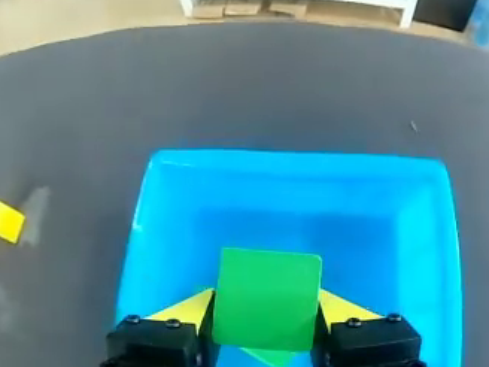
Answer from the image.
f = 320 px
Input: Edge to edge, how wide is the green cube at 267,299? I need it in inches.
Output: Somewhere near 1.3 in.
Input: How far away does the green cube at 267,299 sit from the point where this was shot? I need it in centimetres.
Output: Approximately 10.1 cm.
